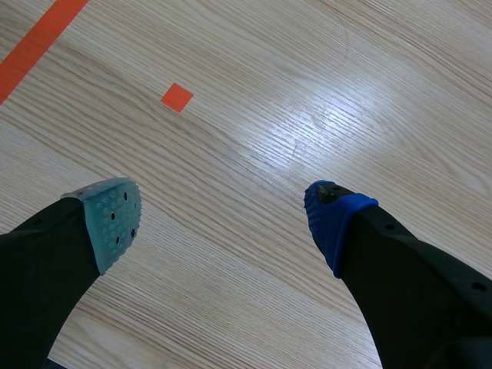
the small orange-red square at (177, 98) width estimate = 1.9 centimeters
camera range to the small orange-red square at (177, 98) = 25.3 centimeters
